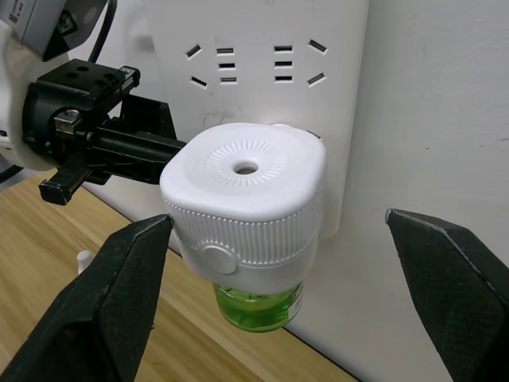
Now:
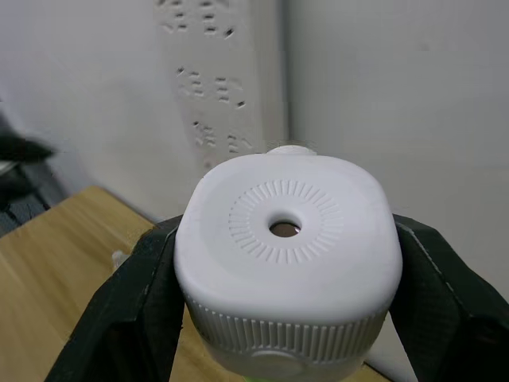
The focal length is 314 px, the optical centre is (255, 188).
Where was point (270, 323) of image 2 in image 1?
moved
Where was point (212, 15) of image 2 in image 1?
out of view
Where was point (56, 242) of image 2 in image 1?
[4, 233]
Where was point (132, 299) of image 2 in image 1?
on the gripper
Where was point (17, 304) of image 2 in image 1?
out of view
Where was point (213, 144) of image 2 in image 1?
hidden
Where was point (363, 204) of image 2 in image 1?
moved
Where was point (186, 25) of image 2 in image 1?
out of view
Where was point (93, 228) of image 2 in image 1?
[52, 219]
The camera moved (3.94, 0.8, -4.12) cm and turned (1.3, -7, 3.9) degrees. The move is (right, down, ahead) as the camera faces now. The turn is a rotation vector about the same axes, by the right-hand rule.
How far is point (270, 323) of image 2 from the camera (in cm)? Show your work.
Match in image 1: it moved, so can't triangulate
Estimated depth ~ 6.4 cm
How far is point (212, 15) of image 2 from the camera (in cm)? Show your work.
Match in image 1: out of view, so can't triangulate
Estimated depth ~ 17.5 cm
